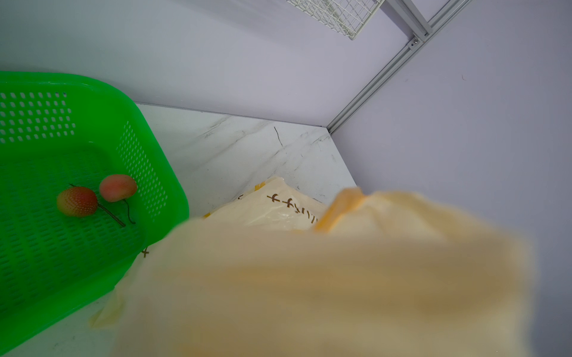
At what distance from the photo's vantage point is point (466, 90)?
0.532m

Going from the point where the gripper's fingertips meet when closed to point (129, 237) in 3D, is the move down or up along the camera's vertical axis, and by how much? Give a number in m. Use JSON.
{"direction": "down", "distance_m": 0.034}

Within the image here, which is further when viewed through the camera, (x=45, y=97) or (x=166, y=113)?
(x=166, y=113)

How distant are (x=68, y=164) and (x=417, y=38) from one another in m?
0.844

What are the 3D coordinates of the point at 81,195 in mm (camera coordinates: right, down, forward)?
(-260, 24, 261)

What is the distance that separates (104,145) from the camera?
1.073 ft

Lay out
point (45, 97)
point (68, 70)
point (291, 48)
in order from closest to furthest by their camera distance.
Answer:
1. point (45, 97)
2. point (68, 70)
3. point (291, 48)

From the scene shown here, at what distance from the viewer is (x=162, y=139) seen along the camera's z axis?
400 millimetres

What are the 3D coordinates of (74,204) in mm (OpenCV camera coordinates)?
(-261, 34, 253)

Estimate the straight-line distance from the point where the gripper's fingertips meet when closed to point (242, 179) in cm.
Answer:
37.7

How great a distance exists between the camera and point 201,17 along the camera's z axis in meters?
0.349

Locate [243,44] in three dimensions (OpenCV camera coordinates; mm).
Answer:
(-77, -256, 418)

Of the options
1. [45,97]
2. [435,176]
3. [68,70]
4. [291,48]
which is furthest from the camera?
[435,176]

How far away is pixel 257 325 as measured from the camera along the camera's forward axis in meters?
0.112

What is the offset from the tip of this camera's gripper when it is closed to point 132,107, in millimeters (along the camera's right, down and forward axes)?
(-216, -144, 199)

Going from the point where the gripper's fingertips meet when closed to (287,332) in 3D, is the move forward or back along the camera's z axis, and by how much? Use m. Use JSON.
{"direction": "back", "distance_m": 0.031}

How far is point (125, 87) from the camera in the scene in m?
0.396

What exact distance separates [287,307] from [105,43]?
1.498ft

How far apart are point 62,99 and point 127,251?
0.695 ft

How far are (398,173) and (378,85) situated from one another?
11.43 inches

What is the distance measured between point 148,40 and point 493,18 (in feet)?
2.538

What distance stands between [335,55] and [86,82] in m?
0.524

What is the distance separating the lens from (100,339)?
0.237 m

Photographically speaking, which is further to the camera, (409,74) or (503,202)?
(409,74)

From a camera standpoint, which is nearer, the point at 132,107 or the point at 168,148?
the point at 132,107

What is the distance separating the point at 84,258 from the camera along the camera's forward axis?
0.260 metres

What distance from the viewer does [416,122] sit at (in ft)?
2.046
